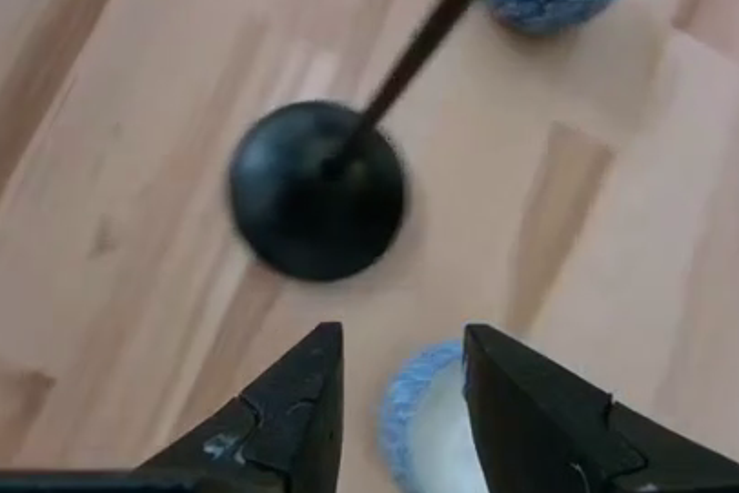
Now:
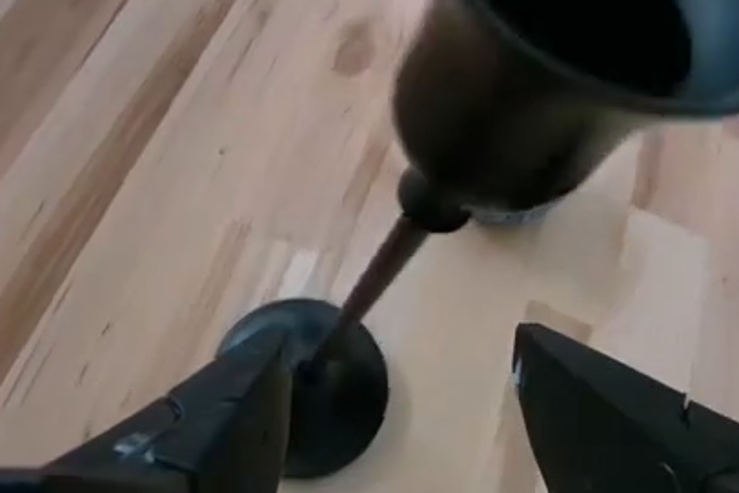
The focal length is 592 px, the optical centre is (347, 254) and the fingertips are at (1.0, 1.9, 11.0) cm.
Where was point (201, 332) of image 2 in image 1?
[216, 131]
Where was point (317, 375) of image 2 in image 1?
[340, 172]
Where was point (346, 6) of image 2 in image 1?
out of view
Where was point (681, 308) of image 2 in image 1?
[707, 138]
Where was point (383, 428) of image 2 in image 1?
[398, 236]
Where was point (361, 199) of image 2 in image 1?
out of view
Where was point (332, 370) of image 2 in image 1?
[354, 170]
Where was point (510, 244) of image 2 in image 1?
[541, 60]
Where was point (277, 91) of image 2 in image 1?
out of view
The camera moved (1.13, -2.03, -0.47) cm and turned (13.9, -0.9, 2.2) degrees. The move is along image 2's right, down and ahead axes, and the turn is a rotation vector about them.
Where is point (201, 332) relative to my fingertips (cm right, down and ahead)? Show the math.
Match in image 1: (216, 131)
Lens distortion: small
Corrected for the turn = (216, 131) rotated by (-13.9, 0.9, -2.2) degrees = (226, 281)
Parallax in y = 281 - 332 = -51 px
Pixels from centre = 281 - 254 = 27 px
Depth = (focal length * move down - pixels from centre * move ahead) / parallax = (592 * (-2.03) - 27 * (-0.47)) / (-51) = (-1201.76 - (-12.69)) / (-51) = -1189.07 / (-51) = 23.3 cm
Right of the camera = (x - centre x) * depth / focal length = (201 - 347) * 23.3 / 592 = -5.7 cm
Down from the camera = (y - centre y) * depth / focal length = (332 - 254) * 23.3 / 592 = 3.1 cm
From the fingertips = (right, down, depth) - fingertips = (-5.7, 3.1, 23.3) - (1.0, 1.9, 11.0) = (-6.7, 1.2, 12.3) cm
Is that point where the fingertips would close? no
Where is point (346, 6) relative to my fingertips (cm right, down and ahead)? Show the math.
Match in image 1: out of view, so can't triangulate
Depth: about 31.5 cm
Right of the camera = (x - centre x) * depth / focal length = (346 - 347) * 31.5 / 592 = -0.1 cm
Down from the camera = (y - centre y) * depth / focal length = (6 - 254) * 31.5 / 592 = -13.2 cm
From the fingertips = (right, down, depth) - fingertips = (-0.1, -13.2, 31.5) - (1.0, 1.9, 11.0) = (-1.1, -15.1, 20.5) cm
Is that point where the fingertips would close? no
